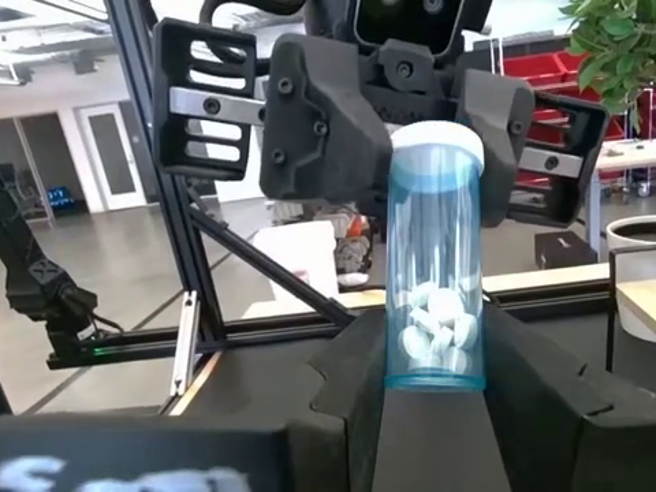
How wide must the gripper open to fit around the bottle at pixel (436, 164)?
22 millimeters
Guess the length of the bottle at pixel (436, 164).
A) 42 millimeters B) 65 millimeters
B
